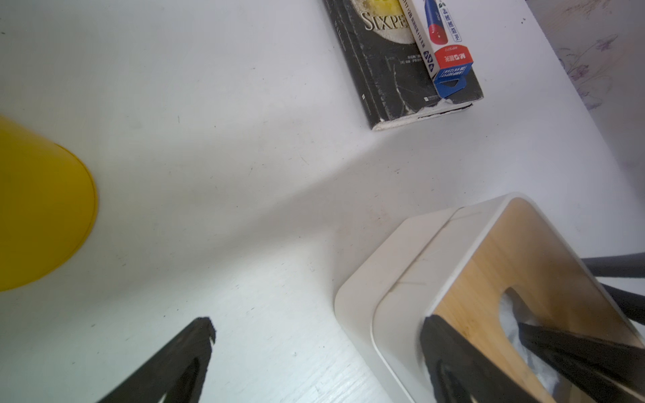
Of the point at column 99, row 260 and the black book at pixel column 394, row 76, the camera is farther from the black book at pixel column 394, row 76.
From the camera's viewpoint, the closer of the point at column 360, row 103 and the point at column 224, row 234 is the point at column 224, row 234.
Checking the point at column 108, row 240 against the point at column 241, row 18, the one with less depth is the point at column 108, row 240.
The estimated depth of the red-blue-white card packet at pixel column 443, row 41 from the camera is 0.239 meters.
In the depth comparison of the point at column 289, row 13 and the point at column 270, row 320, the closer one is the point at column 270, row 320.
